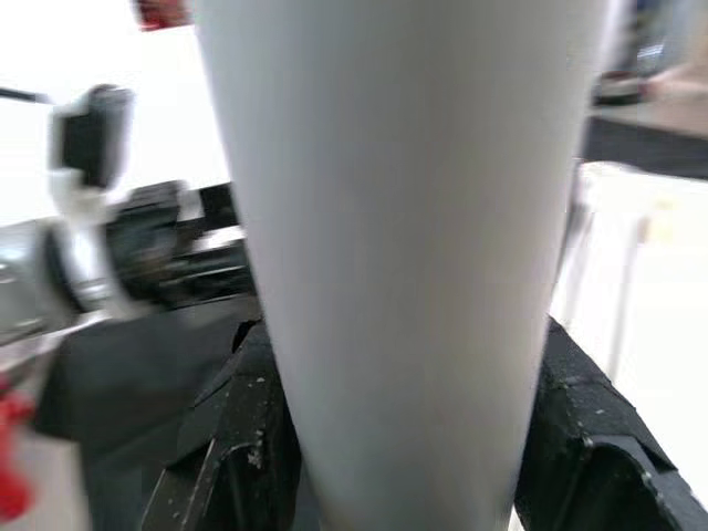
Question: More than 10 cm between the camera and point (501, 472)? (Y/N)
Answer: N.

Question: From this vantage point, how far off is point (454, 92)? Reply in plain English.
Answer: The range from the camera to point (454, 92) is 4.0 cm.

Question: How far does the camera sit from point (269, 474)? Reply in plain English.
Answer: From the viewpoint of this photo, point (269, 474) is 6.1 cm away.

